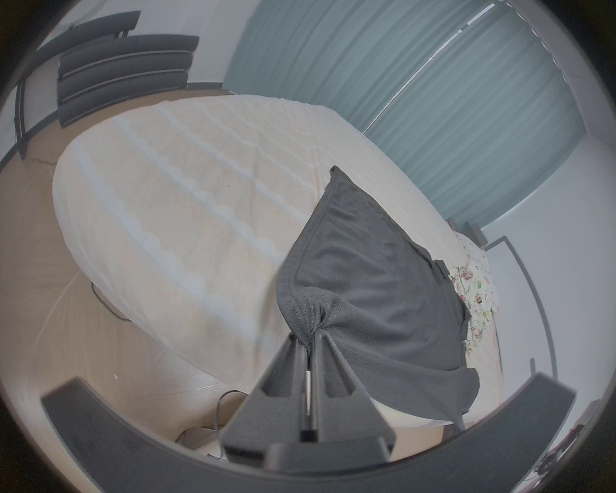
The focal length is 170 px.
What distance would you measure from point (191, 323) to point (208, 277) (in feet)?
0.137

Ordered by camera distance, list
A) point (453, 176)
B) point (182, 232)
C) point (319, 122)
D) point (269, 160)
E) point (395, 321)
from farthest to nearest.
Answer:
point (453, 176)
point (319, 122)
point (269, 160)
point (395, 321)
point (182, 232)

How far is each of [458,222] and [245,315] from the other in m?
2.312

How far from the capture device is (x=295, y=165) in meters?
0.298

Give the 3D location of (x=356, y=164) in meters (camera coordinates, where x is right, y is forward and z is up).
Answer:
(0.161, 0.499, 0.267)

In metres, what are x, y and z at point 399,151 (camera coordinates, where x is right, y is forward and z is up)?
(0.860, 1.296, 0.881)

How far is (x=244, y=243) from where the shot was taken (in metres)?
0.166

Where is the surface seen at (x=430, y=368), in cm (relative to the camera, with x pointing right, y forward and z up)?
(20.7, 19.9, -20.5)

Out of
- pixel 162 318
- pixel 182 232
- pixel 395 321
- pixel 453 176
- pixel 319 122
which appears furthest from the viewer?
pixel 453 176

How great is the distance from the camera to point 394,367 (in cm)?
17.7

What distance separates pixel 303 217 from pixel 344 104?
1593 millimetres

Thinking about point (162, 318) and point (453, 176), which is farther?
point (453, 176)

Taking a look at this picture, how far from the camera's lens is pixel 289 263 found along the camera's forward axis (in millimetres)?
176

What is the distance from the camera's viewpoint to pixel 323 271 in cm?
19.0

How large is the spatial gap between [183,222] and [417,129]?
1.776m

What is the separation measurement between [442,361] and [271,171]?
46.8 cm

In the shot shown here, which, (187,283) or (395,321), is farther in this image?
(395,321)

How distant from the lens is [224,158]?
0.688ft

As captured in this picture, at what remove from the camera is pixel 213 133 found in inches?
8.84

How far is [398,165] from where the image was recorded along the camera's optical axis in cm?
137.8

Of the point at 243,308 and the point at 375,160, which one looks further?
the point at 375,160

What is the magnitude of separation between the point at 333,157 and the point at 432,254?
0.456m

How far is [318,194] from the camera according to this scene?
11.14 inches
